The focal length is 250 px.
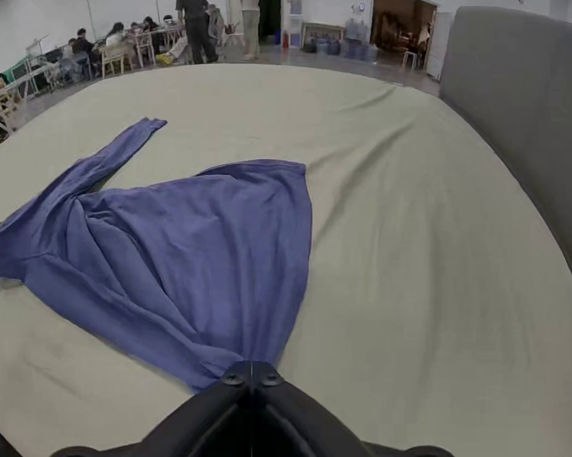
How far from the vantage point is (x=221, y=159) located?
41.7 centimetres

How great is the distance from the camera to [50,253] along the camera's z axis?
0.239 metres

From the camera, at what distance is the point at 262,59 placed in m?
4.154

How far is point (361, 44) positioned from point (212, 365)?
6.406m

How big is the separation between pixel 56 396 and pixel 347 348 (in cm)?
29.0

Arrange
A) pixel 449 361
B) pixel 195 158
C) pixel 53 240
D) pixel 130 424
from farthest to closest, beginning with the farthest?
pixel 195 158 > pixel 53 240 > pixel 449 361 > pixel 130 424

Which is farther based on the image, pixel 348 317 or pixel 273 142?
pixel 273 142

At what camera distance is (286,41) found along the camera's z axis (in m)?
5.320

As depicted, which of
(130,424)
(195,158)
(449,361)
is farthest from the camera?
(195,158)

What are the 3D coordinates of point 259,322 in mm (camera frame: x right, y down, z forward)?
(-23, 86, 222)

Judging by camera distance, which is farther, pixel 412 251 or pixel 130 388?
pixel 412 251

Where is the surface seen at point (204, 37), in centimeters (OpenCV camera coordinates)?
(-122.4, -326.1, 336.5)

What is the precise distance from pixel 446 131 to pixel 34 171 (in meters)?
1.138

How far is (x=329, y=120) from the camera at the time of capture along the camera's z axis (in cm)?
57.4

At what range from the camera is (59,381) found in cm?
14.7

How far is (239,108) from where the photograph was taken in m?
0.602

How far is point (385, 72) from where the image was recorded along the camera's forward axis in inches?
172.00

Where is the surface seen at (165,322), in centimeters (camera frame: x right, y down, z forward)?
(-11.0, 8.6, 20.5)

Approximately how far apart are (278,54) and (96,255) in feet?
19.280

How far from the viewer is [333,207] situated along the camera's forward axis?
0.346 metres

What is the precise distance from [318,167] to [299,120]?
0.203 metres

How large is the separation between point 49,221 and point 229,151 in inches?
13.04

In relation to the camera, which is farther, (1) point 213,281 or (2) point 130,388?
(1) point 213,281
